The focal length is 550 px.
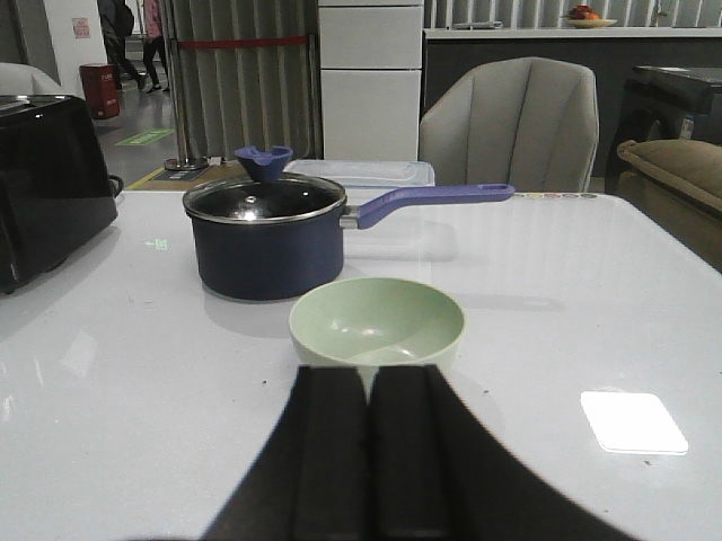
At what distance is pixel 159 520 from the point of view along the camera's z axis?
1.063ft

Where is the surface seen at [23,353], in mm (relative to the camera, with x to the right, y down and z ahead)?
(-290, 83, 486)

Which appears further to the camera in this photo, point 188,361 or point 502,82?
point 502,82

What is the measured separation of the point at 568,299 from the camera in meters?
0.571

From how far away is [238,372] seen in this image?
45.7cm

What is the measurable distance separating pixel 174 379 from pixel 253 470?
396mm

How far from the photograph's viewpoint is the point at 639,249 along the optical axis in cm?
68.7

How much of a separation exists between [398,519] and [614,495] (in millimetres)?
322

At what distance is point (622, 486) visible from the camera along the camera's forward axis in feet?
1.134

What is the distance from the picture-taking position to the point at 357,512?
2.91 inches

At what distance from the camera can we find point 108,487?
1.136 ft

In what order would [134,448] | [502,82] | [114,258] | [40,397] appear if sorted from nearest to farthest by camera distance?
[134,448] < [40,397] < [114,258] < [502,82]

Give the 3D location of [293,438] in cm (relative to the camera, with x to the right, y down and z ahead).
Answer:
(-1.0, 2.9, 8.8)

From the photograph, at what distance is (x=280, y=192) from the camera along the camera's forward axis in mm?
614

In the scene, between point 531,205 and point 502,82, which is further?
point 502,82

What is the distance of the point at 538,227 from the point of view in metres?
0.762

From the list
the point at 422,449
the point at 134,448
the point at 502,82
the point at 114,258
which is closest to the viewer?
the point at 422,449

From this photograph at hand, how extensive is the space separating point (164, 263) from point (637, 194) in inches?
55.22

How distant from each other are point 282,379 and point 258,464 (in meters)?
0.376

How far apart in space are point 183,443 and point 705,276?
1.860ft

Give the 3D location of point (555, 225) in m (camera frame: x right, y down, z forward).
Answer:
(0.272, -0.043, 0.766)

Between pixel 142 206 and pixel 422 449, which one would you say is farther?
pixel 142 206

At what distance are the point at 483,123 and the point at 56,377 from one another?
139.0cm
